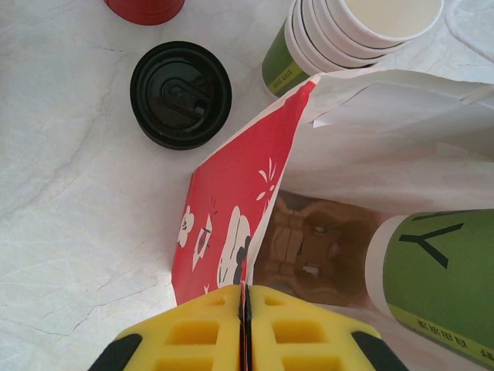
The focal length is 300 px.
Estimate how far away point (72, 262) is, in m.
0.29
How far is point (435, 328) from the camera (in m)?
0.14
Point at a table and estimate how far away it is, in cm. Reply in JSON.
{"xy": [69, 233], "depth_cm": 29.0}
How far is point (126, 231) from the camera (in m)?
0.30
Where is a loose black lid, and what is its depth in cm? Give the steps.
Location: (181, 94)
Endpoints: (180, 41), (180, 149)
Apparent span = 149 - 41 = 108 px
True span ≈ 9.4 cm
Depth = focal length · true span / apparent span = 300 · 9.4 / 108 = 26.1 cm
